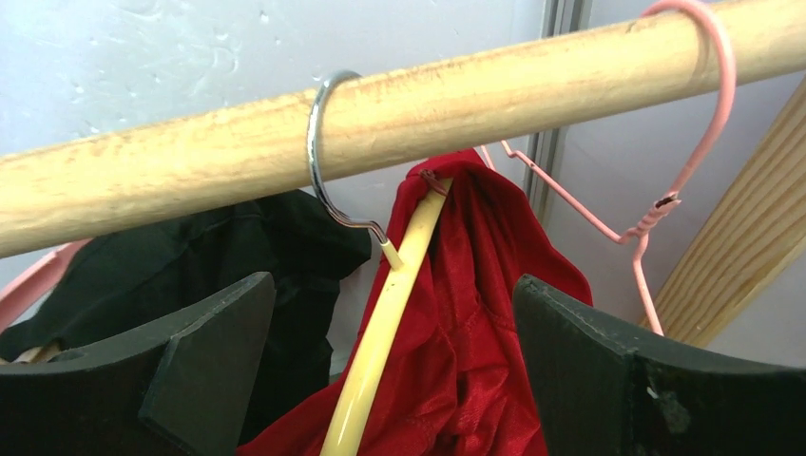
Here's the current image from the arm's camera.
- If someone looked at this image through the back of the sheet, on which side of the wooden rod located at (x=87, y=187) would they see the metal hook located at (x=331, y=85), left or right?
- Left
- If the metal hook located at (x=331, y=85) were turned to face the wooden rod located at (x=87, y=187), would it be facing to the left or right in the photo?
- Left
